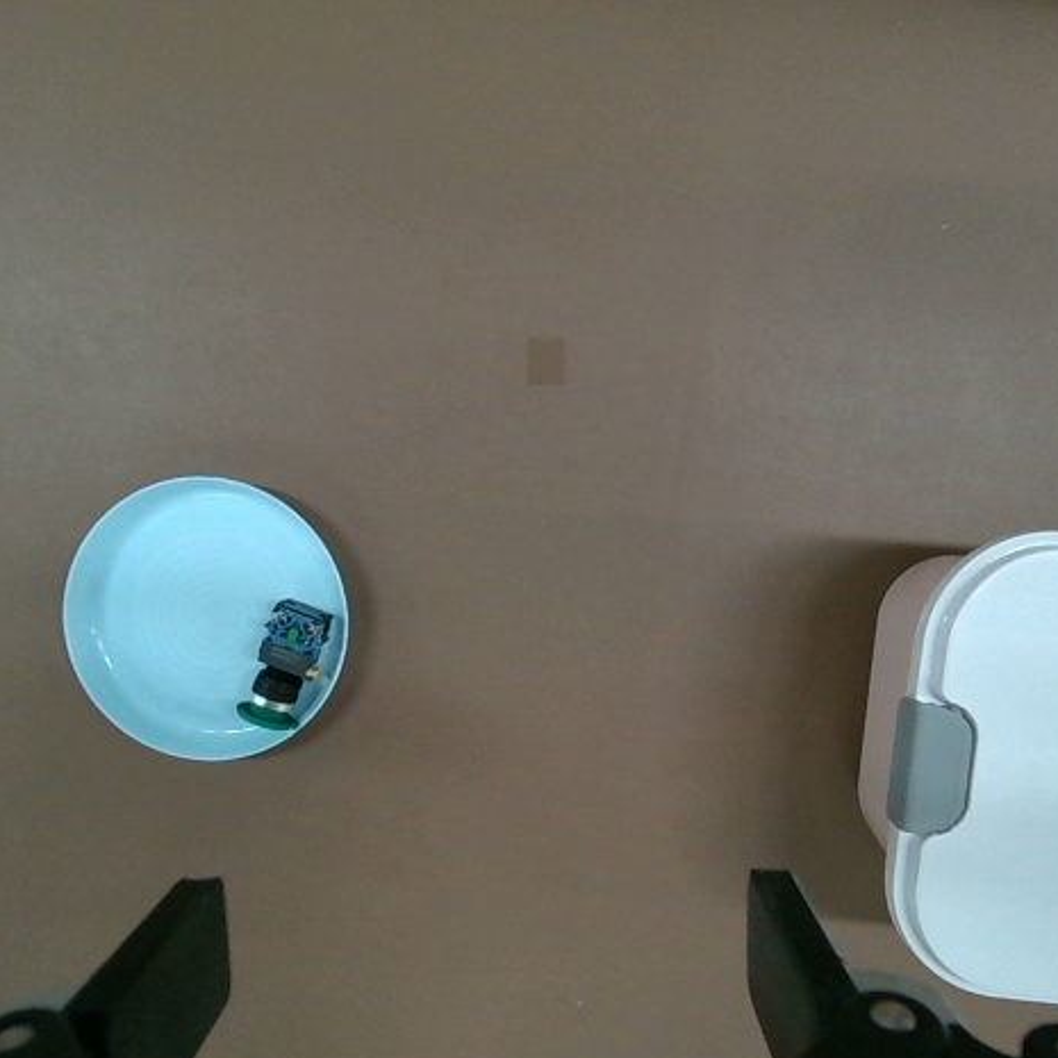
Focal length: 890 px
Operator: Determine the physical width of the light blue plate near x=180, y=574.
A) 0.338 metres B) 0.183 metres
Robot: B
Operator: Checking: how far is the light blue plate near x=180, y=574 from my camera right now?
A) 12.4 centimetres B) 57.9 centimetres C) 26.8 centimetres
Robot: B
